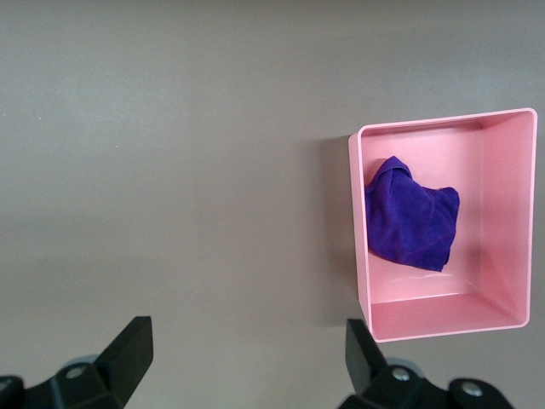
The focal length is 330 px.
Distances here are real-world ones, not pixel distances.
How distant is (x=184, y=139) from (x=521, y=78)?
1.822 feet

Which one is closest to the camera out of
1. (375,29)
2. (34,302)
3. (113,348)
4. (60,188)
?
(113,348)

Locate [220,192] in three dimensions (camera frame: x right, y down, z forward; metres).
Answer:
(-0.092, -0.023, 0.558)

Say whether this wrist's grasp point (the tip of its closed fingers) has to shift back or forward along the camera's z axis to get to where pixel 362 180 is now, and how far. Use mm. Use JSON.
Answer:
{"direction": "forward", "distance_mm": 291}

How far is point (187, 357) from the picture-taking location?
61.3 centimetres

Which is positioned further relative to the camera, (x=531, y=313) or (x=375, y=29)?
(x=531, y=313)

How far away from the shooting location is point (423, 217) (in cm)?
52.8

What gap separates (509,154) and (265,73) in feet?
1.293

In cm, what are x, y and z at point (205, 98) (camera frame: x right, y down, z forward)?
(-11.1, -17.3, 53.1)

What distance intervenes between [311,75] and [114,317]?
546mm

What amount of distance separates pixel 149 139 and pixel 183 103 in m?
0.082

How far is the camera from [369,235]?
1.801 ft

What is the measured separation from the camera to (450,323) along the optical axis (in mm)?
518

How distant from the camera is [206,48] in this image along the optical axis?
1.696ft

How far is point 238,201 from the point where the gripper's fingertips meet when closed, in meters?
0.405

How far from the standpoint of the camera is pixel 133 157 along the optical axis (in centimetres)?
54.7

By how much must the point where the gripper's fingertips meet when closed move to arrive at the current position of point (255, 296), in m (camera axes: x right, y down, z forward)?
(-0.024, 0.104, 0.428)

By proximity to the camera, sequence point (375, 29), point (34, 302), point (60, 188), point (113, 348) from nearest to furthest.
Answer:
point (113, 348)
point (375, 29)
point (60, 188)
point (34, 302)

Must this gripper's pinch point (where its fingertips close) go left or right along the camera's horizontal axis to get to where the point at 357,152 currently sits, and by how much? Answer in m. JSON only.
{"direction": "right", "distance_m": 0.126}

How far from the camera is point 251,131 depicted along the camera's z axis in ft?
1.772

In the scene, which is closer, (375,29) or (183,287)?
(375,29)

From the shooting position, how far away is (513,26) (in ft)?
1.683

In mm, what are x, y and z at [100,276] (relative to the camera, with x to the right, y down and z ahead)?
(-311, 126, 584)

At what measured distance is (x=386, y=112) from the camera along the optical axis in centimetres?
53.6

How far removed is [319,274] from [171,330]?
29.0 centimetres

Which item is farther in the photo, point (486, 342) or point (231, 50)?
point (486, 342)

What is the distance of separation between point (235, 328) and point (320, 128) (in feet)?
1.269
